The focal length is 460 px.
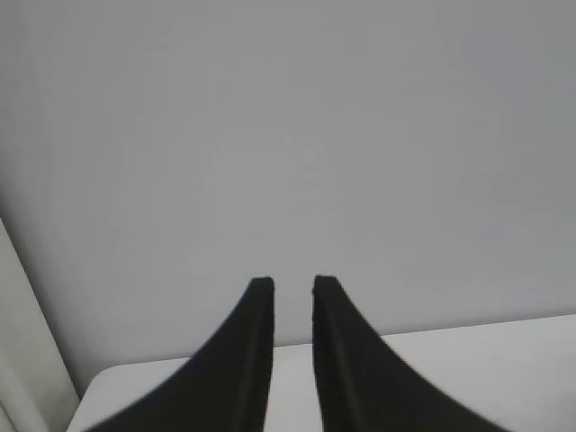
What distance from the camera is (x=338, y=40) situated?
1.567 feet

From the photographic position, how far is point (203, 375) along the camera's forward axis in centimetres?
7.6

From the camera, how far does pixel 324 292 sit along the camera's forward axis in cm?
11.2

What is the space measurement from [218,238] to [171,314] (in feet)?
0.444

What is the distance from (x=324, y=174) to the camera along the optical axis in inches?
21.43

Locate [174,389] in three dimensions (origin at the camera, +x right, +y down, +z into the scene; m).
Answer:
(-0.018, 0.028, 0.072)

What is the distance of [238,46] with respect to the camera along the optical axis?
1.551ft

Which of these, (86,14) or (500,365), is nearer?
(86,14)

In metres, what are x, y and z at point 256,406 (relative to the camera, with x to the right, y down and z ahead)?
(-0.006, 0.034, 0.079)

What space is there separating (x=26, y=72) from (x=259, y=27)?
0.237 m

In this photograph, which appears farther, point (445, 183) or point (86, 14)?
point (445, 183)

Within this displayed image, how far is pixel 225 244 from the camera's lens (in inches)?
22.76

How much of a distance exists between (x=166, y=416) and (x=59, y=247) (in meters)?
0.566

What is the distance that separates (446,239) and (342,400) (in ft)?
1.859

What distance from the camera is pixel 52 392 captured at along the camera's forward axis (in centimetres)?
53.5

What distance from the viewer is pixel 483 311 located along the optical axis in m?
0.654

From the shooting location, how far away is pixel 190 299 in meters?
0.613

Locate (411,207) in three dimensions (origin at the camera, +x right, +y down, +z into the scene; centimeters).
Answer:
(14.6, 0.4, 57.5)

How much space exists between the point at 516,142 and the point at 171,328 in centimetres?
49.4

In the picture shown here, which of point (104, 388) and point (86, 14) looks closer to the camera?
point (86, 14)

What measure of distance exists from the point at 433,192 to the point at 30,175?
1.521 feet
